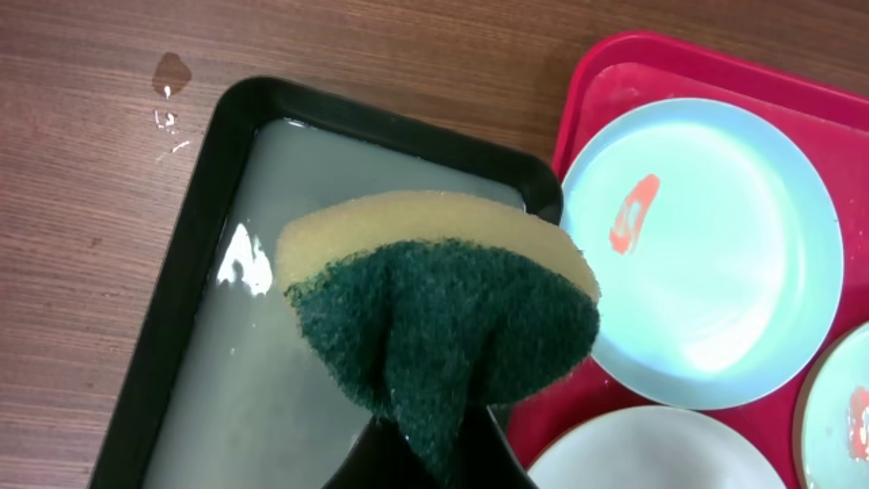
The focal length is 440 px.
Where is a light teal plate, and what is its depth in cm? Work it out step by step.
Pixel: (689, 174)
Edge pixels: (669, 99), (743, 403)
Apparent span = sqrt((743 - 669)^2 + (403 - 99)^2) = 313 px
Actual span ≈ 18.8 cm
Distance = focal length * actual span / apparent span = 440 * 18.8 / 313 = 26.4 cm
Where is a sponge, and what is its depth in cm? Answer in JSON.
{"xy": [441, 292], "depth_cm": 6.7}
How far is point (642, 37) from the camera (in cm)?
27.4
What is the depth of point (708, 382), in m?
0.268
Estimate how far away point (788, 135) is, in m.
0.294
